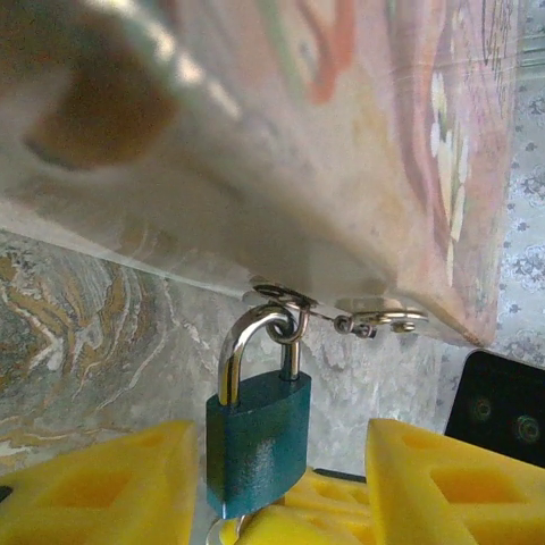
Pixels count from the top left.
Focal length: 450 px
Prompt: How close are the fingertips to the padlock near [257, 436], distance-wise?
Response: That's about 10 millimetres.

